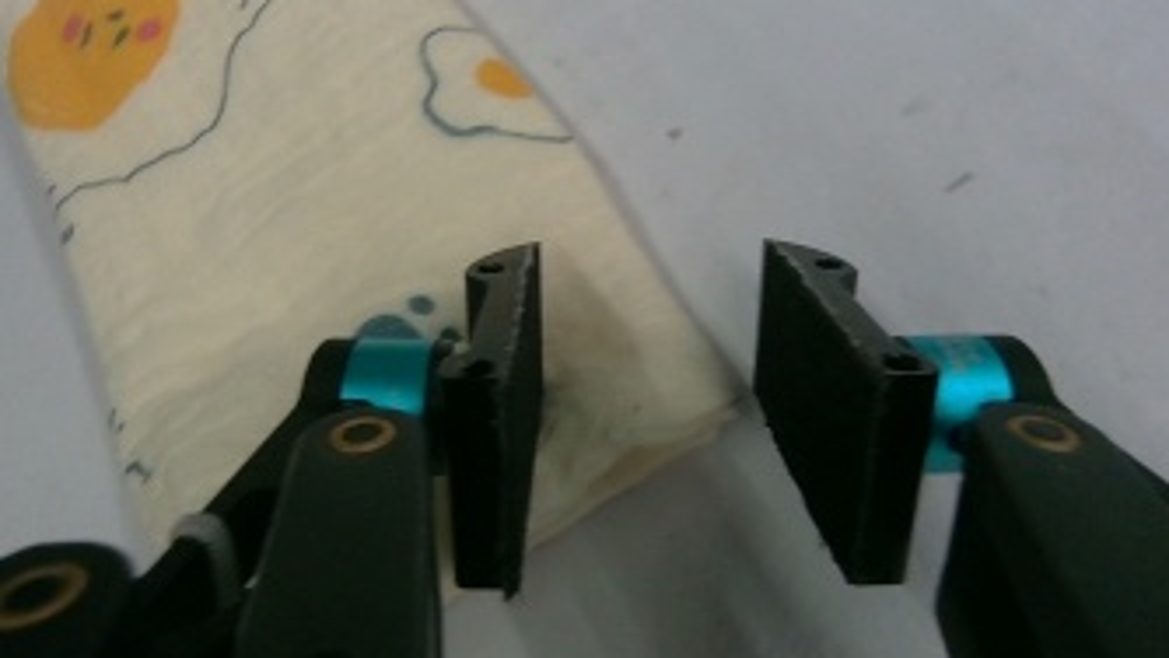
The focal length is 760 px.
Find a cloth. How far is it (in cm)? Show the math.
Location: (299, 145)
Opposite edges: (68, 257), (540, 99)
Apparent size = sqrt((540 - 68)**2 + (257 - 99)**2) = 498 px
Actual size ~ 8.4 cm
Depth = focal length * actual size / apparent size = 760 * 8.4 / 498 = 12.8 cm
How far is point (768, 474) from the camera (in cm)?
10.0
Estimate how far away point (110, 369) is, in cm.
10.5
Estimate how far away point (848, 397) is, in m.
0.071
